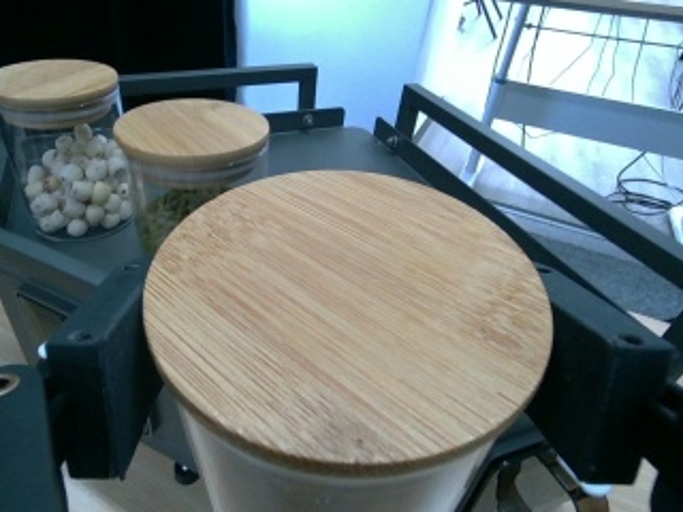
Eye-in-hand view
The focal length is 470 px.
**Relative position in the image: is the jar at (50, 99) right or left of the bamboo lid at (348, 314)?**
left

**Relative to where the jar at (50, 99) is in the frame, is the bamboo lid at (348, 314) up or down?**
down

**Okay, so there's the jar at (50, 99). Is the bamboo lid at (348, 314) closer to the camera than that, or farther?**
closer

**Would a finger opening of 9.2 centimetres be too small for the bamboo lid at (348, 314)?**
no

